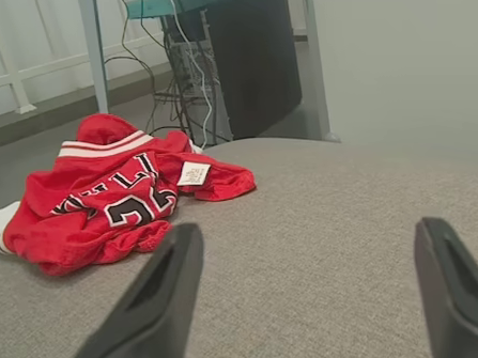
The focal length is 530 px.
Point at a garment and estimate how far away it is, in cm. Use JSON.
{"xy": [91, 213], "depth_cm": 45.1}
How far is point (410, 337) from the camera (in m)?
0.290
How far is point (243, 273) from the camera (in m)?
0.376
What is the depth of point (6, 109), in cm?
241.5
